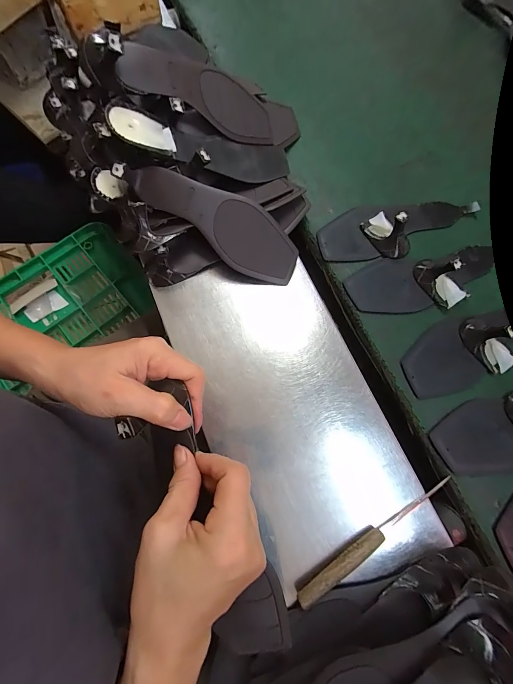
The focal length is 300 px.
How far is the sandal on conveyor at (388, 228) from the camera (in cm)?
42.4
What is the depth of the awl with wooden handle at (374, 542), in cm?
30.4
